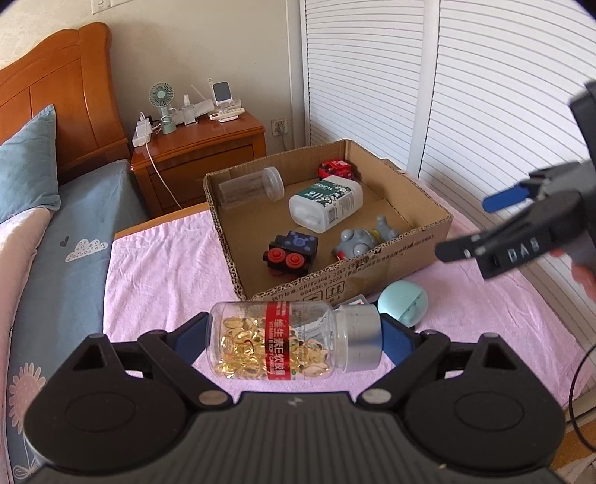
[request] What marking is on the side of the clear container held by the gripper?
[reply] It has a red label with white writing on it.
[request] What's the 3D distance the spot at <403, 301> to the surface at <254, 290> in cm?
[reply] 16.4 cm.
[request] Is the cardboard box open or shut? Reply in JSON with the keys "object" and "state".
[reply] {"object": "cardboard box", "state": "open"}
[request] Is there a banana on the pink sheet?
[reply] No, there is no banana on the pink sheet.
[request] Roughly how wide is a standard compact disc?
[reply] A standard compact disc is about 12 centimetres across.
